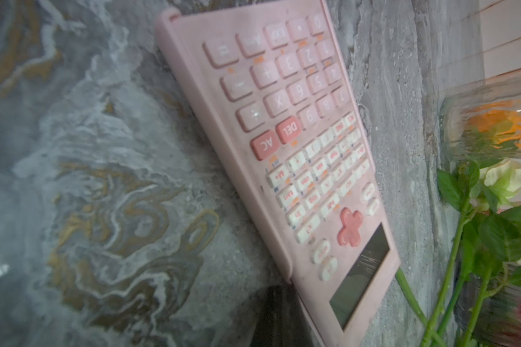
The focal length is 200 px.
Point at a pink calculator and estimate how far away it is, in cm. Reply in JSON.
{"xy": [254, 59], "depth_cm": 7.3}
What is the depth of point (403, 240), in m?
0.179
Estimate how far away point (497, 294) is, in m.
0.231
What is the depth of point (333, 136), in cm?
9.7
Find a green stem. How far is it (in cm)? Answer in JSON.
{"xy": [412, 301], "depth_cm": 18.1}
